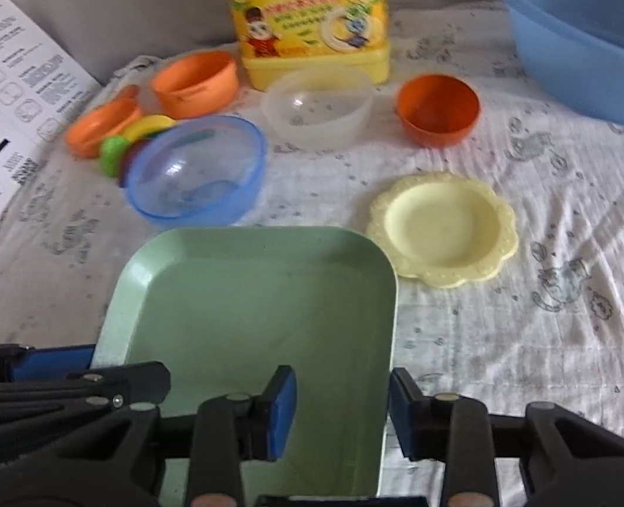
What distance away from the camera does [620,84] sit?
267 millimetres

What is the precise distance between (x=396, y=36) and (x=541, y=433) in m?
0.457

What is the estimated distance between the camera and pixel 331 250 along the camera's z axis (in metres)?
0.182

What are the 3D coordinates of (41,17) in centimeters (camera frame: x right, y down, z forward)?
(-46.1, -39.8, 55.3)

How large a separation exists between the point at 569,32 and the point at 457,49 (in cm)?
17.1

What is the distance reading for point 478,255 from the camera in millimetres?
256

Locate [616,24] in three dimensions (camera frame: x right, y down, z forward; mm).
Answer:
(359, -283, 377)

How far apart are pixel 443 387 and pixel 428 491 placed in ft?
0.180

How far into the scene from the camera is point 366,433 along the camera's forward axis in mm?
144

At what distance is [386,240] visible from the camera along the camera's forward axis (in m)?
0.273

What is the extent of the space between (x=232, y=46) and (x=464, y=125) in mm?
346

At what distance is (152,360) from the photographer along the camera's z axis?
0.179 metres

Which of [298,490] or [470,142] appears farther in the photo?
[470,142]

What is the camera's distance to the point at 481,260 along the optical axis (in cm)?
25.1

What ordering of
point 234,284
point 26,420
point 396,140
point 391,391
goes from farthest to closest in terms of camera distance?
point 396,140 → point 234,284 → point 391,391 → point 26,420

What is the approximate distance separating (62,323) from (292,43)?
31.2 cm

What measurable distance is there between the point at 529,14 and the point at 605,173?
140 millimetres

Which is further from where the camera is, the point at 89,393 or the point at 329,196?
the point at 329,196

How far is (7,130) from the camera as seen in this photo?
1.556 feet

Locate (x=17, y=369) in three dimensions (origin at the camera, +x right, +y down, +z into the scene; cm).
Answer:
(-12.9, 4.8, 15.4)

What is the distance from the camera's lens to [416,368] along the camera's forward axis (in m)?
0.221

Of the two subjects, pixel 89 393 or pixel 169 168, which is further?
pixel 169 168

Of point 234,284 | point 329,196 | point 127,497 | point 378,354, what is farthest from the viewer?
point 329,196
